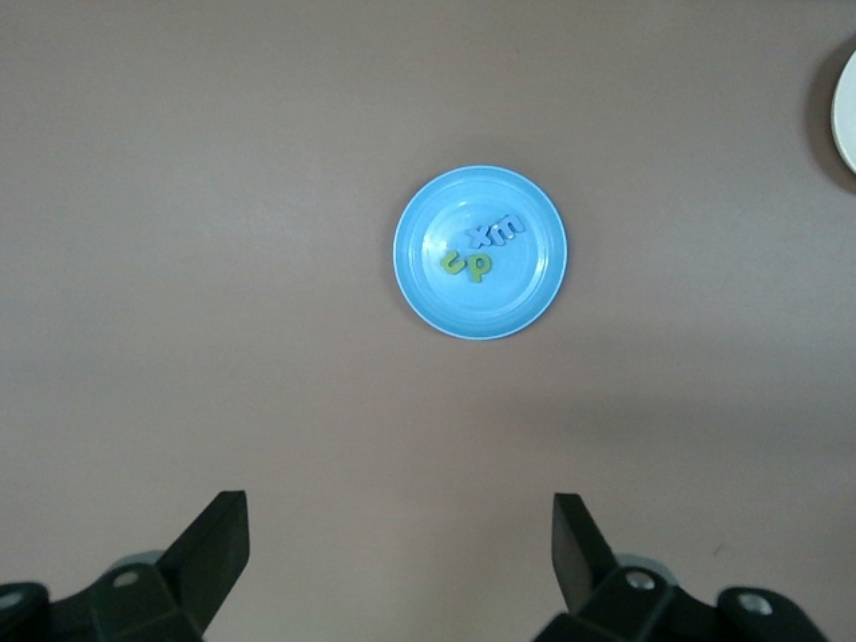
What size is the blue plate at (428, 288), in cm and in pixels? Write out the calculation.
Physical size ≈ 20.0 cm
Edge pixels: (480, 166), (480, 340)
Apparent size = 340 - 166 = 174 px
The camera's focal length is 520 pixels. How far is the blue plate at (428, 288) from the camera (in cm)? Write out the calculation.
Depth = focal length * physical size / apparent size = 520 * 20.0 / 174 = 59.8 cm
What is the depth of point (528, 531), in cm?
65.3
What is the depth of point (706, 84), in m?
0.590
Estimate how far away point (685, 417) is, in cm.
63.0
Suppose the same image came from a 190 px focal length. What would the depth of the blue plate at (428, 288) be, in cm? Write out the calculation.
Depth = focal length * physical size / apparent size = 190 * 20.0 / 174 = 21.8 cm
